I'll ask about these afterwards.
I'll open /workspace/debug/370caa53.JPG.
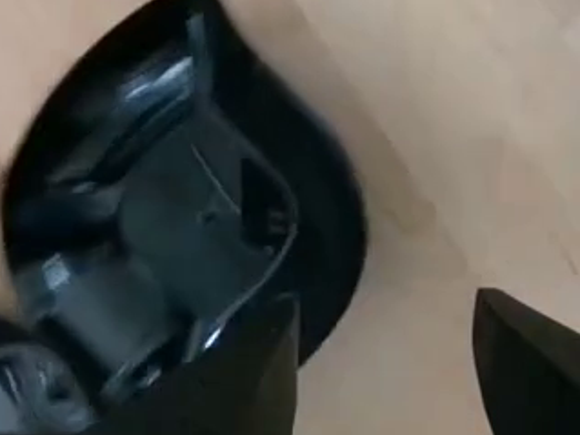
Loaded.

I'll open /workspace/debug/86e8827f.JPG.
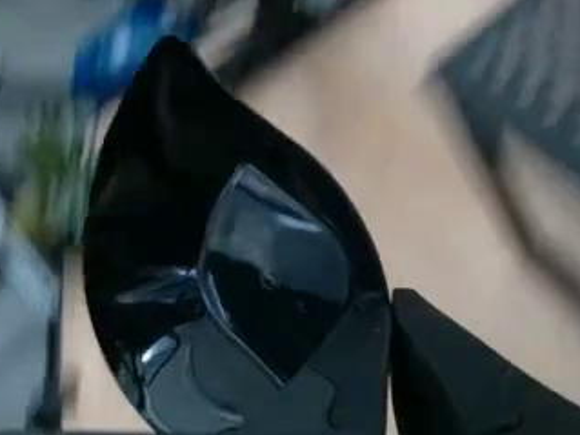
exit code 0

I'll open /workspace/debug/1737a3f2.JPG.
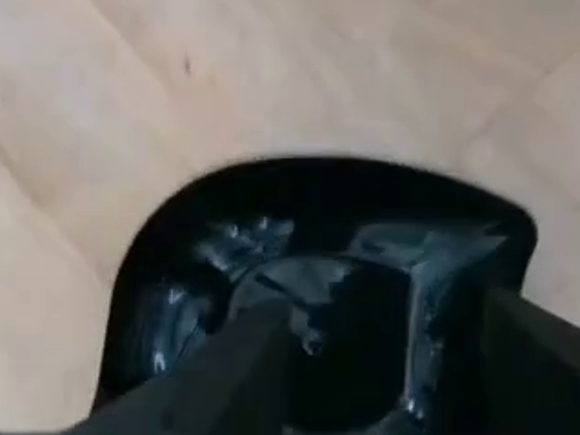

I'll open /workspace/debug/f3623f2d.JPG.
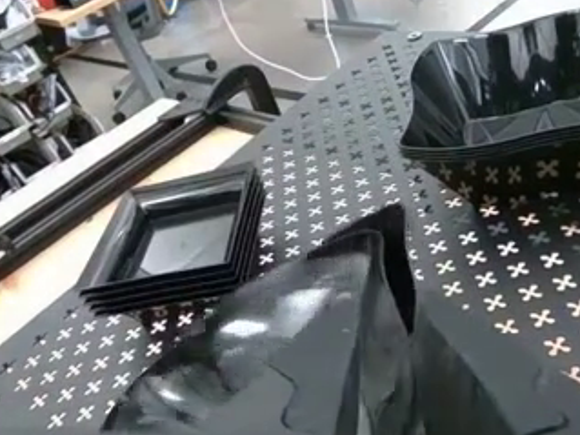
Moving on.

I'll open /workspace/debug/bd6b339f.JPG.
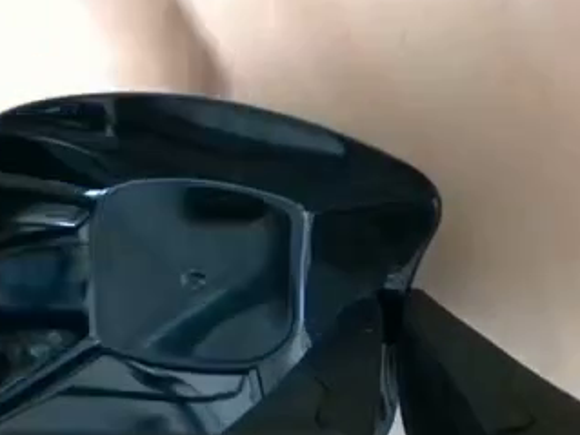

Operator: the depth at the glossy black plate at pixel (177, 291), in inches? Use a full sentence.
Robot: The glossy black plate at pixel (177, 291) is at a depth of 4.9 in.
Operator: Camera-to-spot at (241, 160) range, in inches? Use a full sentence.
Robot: The camera sees the spot at (241, 160) at a depth of 4.5 in.
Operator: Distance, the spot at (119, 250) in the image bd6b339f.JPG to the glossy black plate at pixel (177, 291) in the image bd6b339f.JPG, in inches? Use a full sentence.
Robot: The distance of the spot at (119, 250) in the image bd6b339f.JPG from the glossy black plate at pixel (177, 291) in the image bd6b339f.JPG is about 0.6 in.
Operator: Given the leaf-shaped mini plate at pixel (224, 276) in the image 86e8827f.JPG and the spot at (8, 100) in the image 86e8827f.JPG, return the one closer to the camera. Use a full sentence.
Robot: Out of the leaf-shaped mini plate at pixel (224, 276) in the image 86e8827f.JPG and the spot at (8, 100) in the image 86e8827f.JPG, closest to the camera is the leaf-shaped mini plate at pixel (224, 276) in the image 86e8827f.JPG.
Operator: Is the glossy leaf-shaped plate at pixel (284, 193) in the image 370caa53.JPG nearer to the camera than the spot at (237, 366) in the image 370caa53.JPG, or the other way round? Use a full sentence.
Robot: Of the glossy leaf-shaped plate at pixel (284, 193) in the image 370caa53.JPG and the spot at (237, 366) in the image 370caa53.JPG, the one nearer the lens is the spot at (237, 366) in the image 370caa53.JPG.
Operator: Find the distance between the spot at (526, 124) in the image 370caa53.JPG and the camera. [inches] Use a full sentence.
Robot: The picture puts the spot at (526, 124) in the image 370caa53.JPG at a depth of 5.7 in.
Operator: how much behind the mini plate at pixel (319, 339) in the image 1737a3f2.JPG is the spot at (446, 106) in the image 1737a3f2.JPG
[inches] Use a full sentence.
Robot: Compared with the mini plate at pixel (319, 339) in the image 1737a3f2.JPG, the spot at (446, 106) in the image 1737a3f2.JPG is farther from the lens by 0.9 in.
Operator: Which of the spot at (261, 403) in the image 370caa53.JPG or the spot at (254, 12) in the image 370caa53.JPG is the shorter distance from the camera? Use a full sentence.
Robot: When the spot at (261, 403) in the image 370caa53.JPG and the spot at (254, 12) in the image 370caa53.JPG are compared by distance to the camera, the closer is the spot at (261, 403) in the image 370caa53.JPG.
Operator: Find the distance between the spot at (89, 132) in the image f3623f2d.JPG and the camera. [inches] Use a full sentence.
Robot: The z-distance from the camera to the spot at (89, 132) in the image f3623f2d.JPG is 88.3 in.
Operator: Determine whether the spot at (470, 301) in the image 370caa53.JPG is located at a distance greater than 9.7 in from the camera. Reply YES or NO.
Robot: NO.
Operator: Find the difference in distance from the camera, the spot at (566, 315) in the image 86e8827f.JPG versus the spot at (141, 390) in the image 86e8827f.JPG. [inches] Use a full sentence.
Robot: Taking the spot at (141, 390) in the image 86e8827f.JPG as the reference, the spot at (566, 315) in the image 86e8827f.JPG is farther away by 6.9 in.
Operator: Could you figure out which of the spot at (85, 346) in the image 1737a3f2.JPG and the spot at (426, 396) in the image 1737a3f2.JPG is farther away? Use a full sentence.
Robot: Between the spot at (85, 346) in the image 1737a3f2.JPG and the spot at (426, 396) in the image 1737a3f2.JPG, the object deeper in the scene is the spot at (85, 346) in the image 1737a3f2.JPG.
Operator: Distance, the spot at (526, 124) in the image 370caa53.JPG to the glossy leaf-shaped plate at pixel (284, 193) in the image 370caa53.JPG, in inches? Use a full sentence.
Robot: The spot at (526, 124) in the image 370caa53.JPG and the glossy leaf-shaped plate at pixel (284, 193) in the image 370caa53.JPG are 2.5 in apart.
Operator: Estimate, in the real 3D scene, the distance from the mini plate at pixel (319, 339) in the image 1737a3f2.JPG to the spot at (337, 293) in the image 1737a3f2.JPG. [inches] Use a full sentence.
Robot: Taking depth into account, the mini plate at pixel (319, 339) in the image 1737a3f2.JPG and the spot at (337, 293) in the image 1737a3f2.JPG are 0.5 in apart.
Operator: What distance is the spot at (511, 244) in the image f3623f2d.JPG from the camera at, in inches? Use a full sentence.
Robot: Measured from the camera, the spot at (511, 244) in the image f3623f2d.JPG is 7.9 in away.
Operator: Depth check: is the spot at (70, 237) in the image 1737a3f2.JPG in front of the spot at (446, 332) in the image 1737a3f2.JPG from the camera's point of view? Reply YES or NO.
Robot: NO.
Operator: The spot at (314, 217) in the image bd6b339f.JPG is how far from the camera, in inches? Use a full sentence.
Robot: The scene depth at the spot at (314, 217) in the image bd6b339f.JPG is 4.6 in.
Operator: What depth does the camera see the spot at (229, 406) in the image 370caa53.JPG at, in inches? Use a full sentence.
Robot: From where the picture was taken, the spot at (229, 406) in the image 370caa53.JPG is about 2.6 in away.
